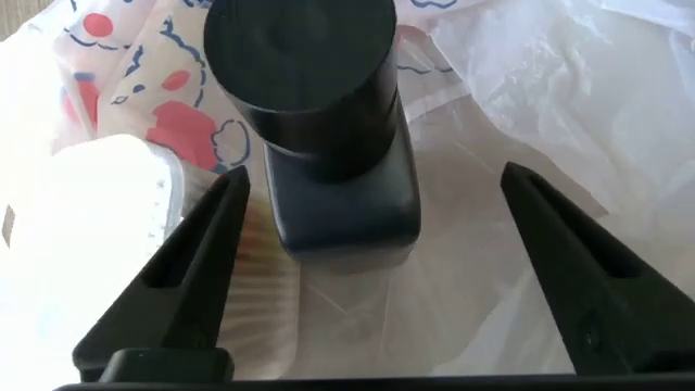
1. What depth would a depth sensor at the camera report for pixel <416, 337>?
6.1 in
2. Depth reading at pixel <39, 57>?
6.3 in
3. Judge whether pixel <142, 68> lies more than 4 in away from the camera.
Yes
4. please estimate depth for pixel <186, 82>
8.0 in
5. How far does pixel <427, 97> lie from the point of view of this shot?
6.9 in
